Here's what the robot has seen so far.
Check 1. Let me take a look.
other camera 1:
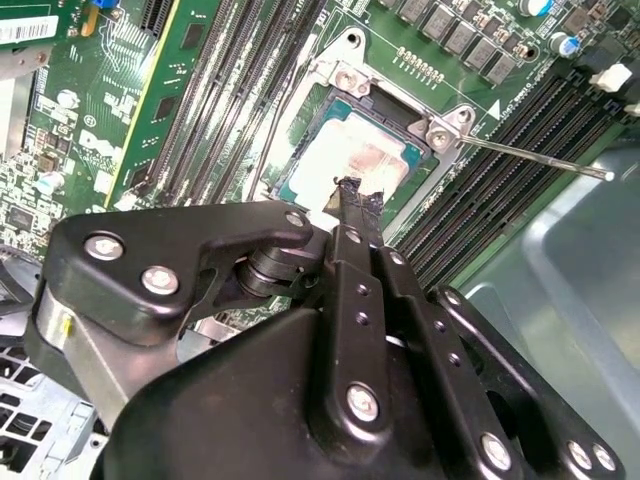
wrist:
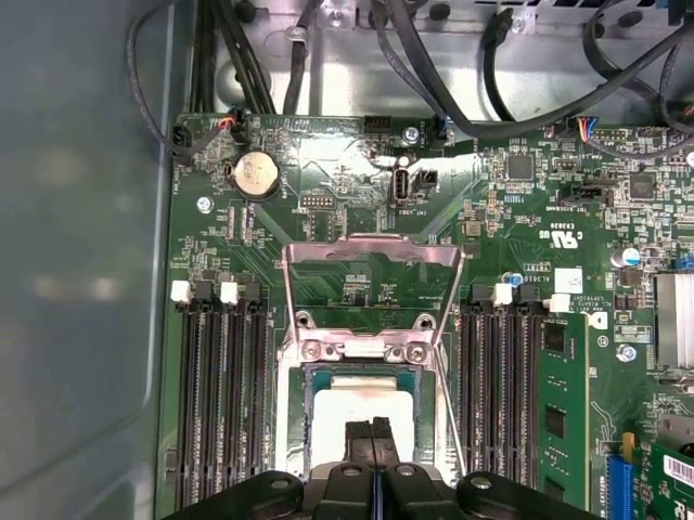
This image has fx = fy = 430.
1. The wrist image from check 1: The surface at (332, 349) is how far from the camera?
7.4 inches
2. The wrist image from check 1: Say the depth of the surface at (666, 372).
7.7 inches
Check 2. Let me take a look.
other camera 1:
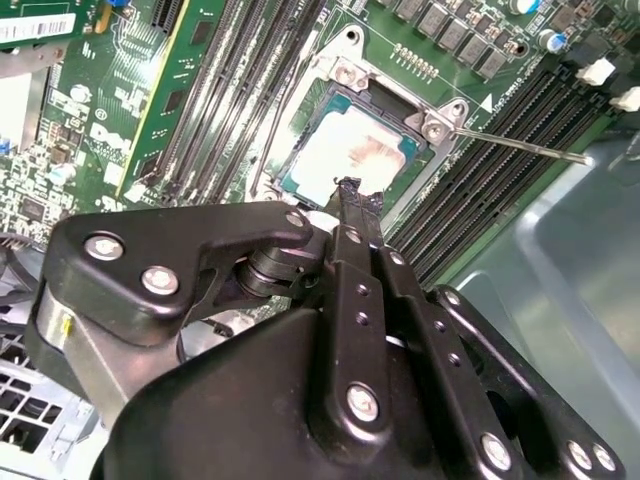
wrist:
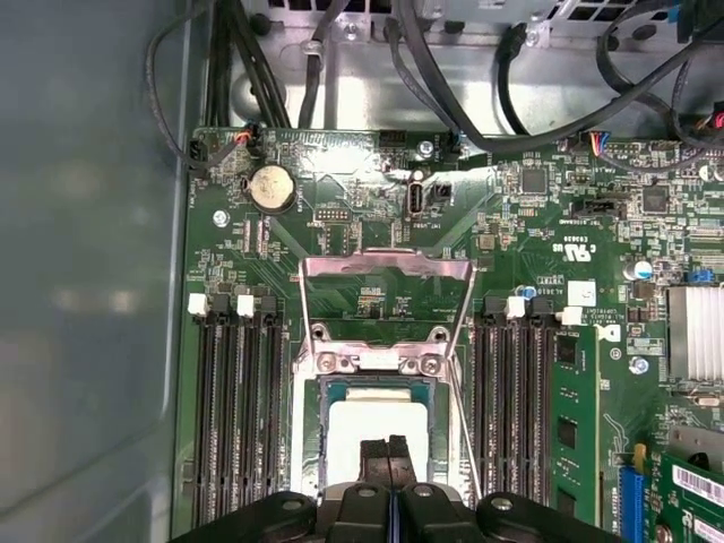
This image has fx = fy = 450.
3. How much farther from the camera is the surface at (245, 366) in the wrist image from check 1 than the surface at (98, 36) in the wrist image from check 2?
2.1 inches
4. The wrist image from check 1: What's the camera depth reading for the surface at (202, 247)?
7.7 inches
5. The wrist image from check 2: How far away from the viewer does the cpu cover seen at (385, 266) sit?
8.0 inches
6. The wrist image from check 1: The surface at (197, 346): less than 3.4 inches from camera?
Nope
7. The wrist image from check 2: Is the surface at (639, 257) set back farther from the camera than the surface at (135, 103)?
Yep
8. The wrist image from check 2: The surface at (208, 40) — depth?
9.0 inches
